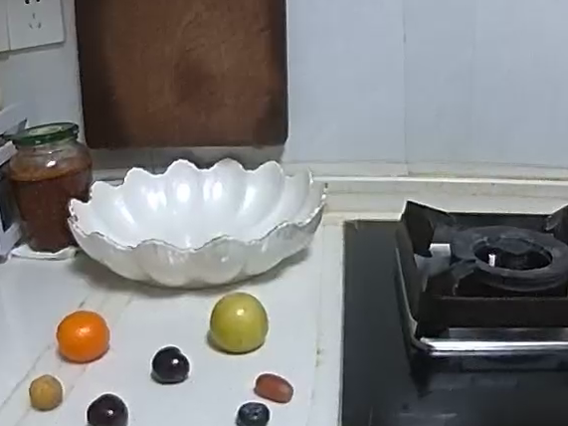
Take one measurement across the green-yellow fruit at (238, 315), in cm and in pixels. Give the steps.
True span ≈ 5.0 cm
Opposite edges: (238, 292), (238, 354)
Apparent span = 354 - 292 = 62 px
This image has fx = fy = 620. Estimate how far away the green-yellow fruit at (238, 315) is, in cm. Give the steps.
Depth = focal length × true span / apparent span = 620 × 5.0 / 62 = 50.0 cm
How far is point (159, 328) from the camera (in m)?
0.539
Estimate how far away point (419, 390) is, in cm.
42.9
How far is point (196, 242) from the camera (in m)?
0.702
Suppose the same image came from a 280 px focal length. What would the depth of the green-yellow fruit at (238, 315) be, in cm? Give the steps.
Depth = focal length × true span / apparent span = 280 × 5.0 / 62 = 22.6 cm
